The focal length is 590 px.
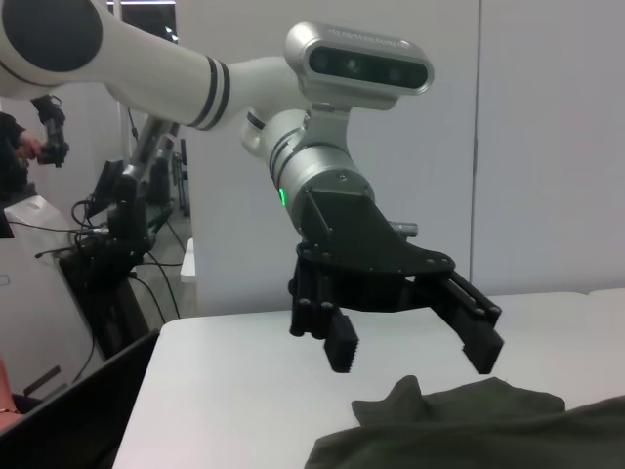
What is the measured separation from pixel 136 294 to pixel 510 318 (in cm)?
146.1

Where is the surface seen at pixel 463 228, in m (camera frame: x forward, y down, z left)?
(0.862, -0.013, -0.211)

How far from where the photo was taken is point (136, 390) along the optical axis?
71.3 centimetres

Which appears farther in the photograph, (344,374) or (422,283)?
(344,374)

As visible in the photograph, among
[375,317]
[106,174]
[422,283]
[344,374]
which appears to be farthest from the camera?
[106,174]

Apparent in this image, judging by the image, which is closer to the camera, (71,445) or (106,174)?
(71,445)

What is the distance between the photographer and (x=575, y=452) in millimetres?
458

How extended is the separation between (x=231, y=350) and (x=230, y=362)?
32 millimetres

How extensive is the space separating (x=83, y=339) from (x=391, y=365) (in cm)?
136.8

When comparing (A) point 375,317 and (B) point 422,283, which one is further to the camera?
(A) point 375,317

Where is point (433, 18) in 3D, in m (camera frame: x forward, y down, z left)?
(0.791, -0.291, -0.152)

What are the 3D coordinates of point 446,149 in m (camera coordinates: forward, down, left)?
(0.834, -0.124, -0.181)

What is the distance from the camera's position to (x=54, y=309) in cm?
169.3

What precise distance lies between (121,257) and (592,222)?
1098mm

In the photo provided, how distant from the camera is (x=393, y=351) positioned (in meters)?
0.675

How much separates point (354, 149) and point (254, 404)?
39.8cm

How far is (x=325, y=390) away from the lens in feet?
1.941

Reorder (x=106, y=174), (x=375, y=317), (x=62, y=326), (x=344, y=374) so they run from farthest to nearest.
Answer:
1. (x=62, y=326)
2. (x=106, y=174)
3. (x=375, y=317)
4. (x=344, y=374)

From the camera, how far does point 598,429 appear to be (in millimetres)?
489

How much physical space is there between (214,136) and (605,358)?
548mm

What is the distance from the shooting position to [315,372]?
2.067 feet

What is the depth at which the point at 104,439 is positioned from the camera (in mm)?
677

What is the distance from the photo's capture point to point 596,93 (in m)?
0.831
